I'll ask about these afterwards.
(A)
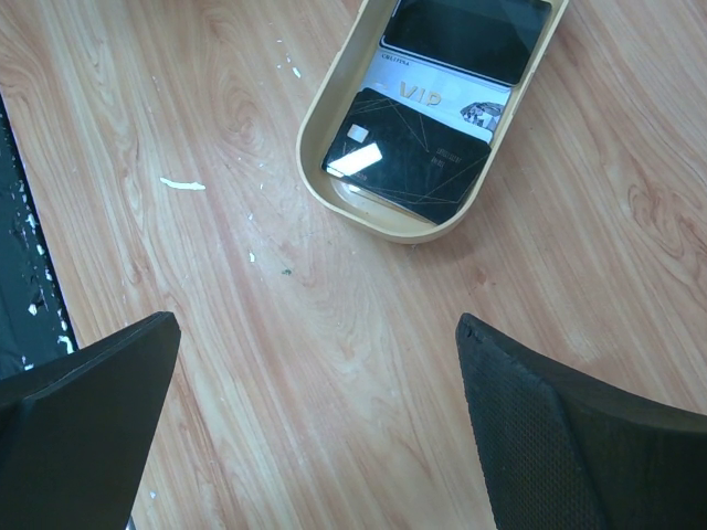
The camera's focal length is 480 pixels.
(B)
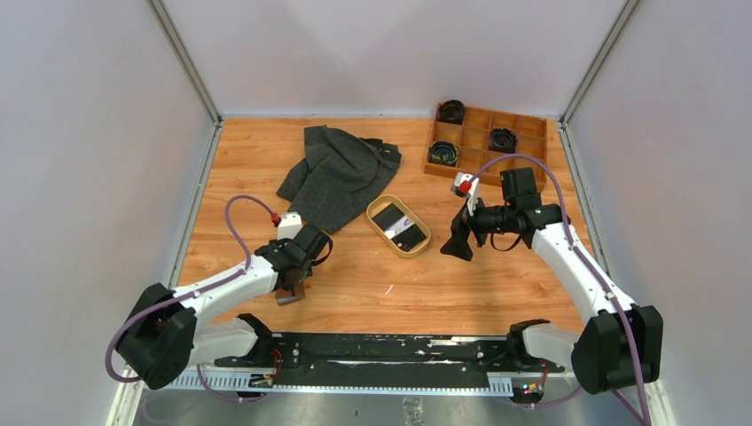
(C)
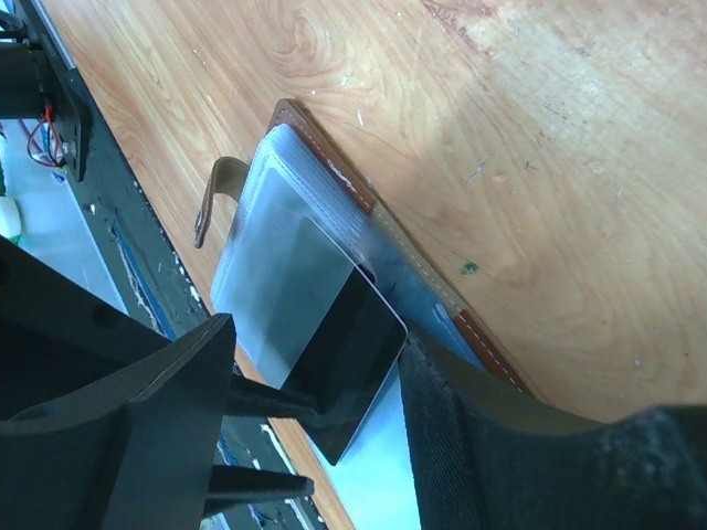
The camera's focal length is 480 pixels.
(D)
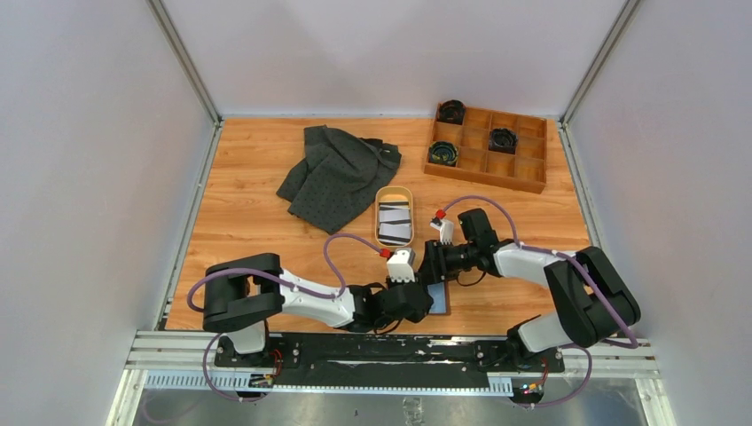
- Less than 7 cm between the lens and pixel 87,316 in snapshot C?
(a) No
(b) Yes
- (a) No
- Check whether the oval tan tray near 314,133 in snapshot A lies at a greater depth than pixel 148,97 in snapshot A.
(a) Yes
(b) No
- (b) No
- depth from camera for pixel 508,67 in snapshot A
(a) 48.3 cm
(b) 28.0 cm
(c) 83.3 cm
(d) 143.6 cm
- (b) 28.0 cm
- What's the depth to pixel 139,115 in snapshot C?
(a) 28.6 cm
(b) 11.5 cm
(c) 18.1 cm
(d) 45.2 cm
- (a) 28.6 cm
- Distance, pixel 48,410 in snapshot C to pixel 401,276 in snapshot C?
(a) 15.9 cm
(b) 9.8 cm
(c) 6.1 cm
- (b) 9.8 cm
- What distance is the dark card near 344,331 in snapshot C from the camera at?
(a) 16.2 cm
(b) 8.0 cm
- (a) 16.2 cm
